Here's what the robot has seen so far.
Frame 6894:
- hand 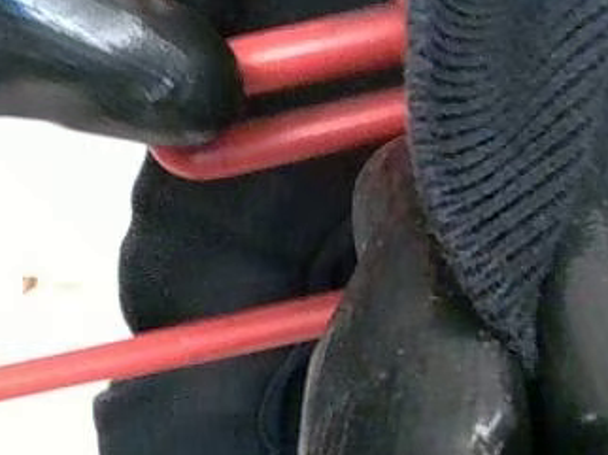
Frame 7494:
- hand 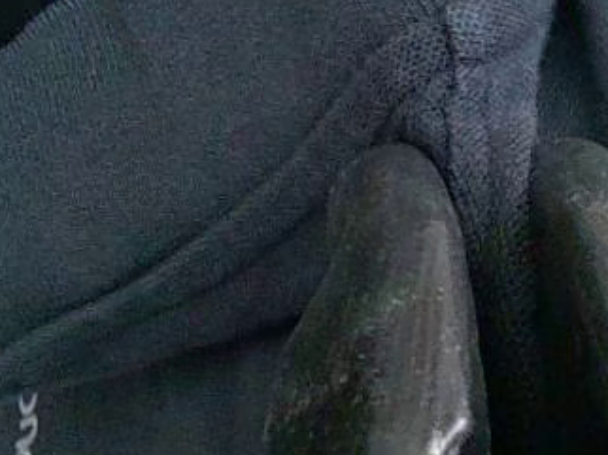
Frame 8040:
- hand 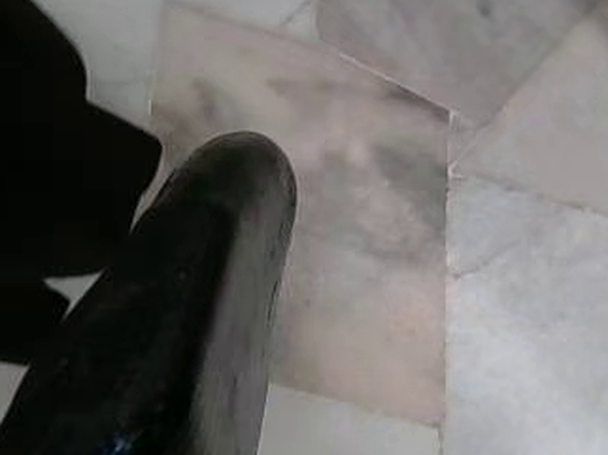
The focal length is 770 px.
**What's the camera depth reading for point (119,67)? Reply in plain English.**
The depth is 812 millimetres.

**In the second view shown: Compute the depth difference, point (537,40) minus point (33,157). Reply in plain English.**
Something like -57 millimetres.

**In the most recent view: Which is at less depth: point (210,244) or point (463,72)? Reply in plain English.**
Point (210,244), it seems.

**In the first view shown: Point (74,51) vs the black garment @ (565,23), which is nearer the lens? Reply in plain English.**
That would be the black garment @ (565,23).

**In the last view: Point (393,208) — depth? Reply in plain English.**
The depth is 704 millimetres.

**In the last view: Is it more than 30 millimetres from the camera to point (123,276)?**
yes

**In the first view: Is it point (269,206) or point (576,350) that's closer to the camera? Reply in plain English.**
The nearer one is point (576,350).

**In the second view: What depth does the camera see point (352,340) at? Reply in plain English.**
Its depth is about 61 millimetres.

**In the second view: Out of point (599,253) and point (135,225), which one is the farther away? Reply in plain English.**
Point (135,225), it's more distant.

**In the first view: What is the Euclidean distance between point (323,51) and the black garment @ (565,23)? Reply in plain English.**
approx 37 millimetres

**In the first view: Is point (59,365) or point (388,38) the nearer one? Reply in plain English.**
It looks like point (388,38) is nearer.

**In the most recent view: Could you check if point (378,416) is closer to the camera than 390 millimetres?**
no

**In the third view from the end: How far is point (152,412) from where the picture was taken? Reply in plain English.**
Somewhere near 173 millimetres.

